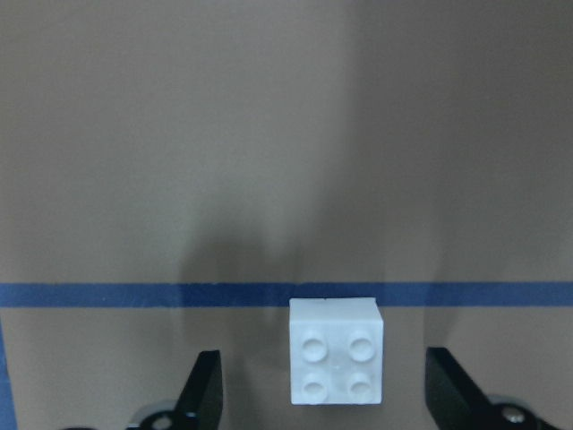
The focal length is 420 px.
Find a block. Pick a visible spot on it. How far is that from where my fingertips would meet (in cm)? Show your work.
Where the fingertips would meet: at (321, 365), depth ~ 16.0 cm
Block: at (337, 333), depth ~ 14.0 cm
Ahead = object depth - fingertip depth = 14.0 - 16.0 = -2.0 cm
Right of the fingertips ~ 0.4 cm
Down from the fingertips ~ -1.8 cm
Total distance = sqrt(ahead**2 + right**2 + down**2) = sqrt((-2.0)**2 + 0.4**2 + (-1.8)**2) = 2.7 cm
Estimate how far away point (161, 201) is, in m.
0.154
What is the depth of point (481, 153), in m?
0.148
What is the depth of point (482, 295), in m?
0.158
